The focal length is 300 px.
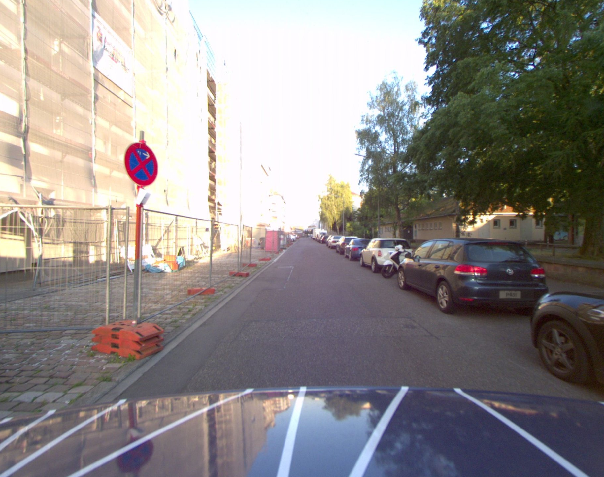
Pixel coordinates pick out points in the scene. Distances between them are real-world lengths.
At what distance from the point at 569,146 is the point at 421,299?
6.42m

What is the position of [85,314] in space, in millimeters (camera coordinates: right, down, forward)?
(-4565, 1617, 6393)

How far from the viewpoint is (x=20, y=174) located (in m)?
7.89

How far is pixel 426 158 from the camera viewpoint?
1241 cm

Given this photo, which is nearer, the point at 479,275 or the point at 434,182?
the point at 479,275

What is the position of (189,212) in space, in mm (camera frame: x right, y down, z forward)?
(-7079, -1646, 19127)

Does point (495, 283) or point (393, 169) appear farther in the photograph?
point (393, 169)

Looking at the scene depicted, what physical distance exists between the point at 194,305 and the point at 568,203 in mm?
11310

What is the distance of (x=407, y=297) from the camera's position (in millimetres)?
8002

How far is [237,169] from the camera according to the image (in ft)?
88.1

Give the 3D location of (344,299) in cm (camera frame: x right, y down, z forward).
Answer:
(113, 157, 777)

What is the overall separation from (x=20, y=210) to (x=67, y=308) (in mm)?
3088

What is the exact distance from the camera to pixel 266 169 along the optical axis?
68966mm

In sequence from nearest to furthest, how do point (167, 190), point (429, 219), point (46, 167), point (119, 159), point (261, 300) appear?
point (119, 159) < point (261, 300) < point (46, 167) < point (167, 190) < point (429, 219)

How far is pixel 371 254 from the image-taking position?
40.5ft

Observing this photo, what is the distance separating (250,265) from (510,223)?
27.5 meters

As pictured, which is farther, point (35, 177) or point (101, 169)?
point (101, 169)

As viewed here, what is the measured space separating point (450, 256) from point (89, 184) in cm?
1352

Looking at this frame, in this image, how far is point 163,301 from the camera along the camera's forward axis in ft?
25.2

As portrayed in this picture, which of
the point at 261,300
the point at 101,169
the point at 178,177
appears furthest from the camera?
the point at 178,177

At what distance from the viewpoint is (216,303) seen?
7459 mm

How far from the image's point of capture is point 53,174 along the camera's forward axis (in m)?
8.87

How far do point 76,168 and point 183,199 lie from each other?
10.1m
